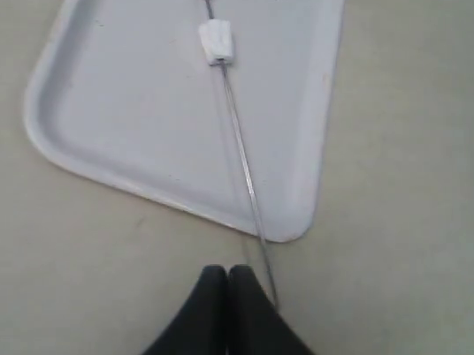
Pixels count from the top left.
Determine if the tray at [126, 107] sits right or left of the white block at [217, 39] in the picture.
left
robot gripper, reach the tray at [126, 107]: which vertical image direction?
up
